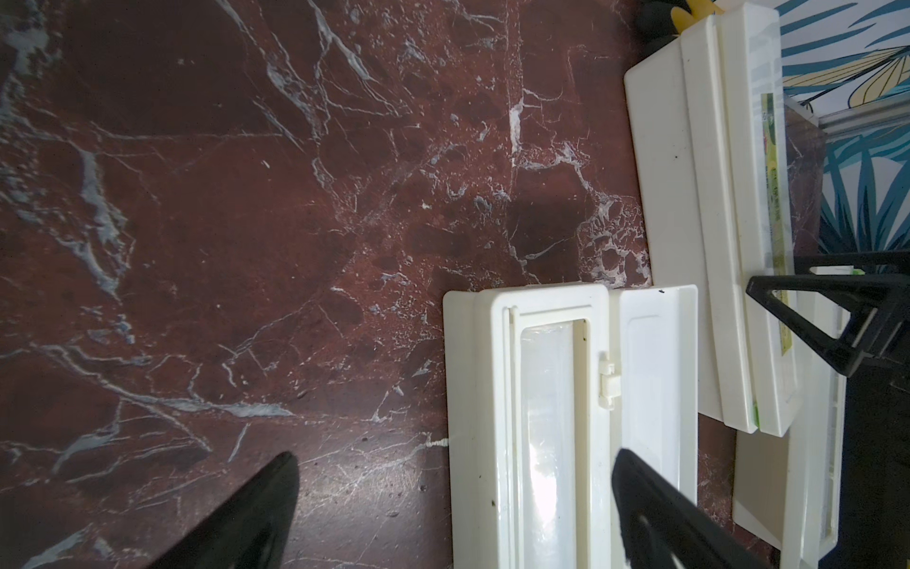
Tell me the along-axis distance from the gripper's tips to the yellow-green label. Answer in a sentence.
In the gripper's forward direction, the gap from the tips to the yellow-green label measures 18.3 cm.
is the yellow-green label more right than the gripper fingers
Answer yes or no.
yes
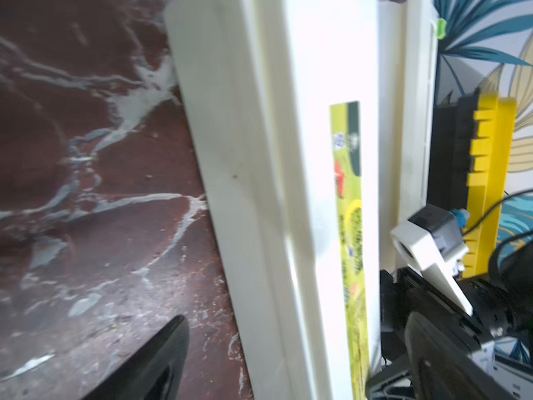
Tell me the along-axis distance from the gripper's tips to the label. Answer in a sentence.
In the gripper's forward direction, the gap from the tips to the label measures 5.5 cm.
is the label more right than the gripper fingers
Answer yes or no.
yes
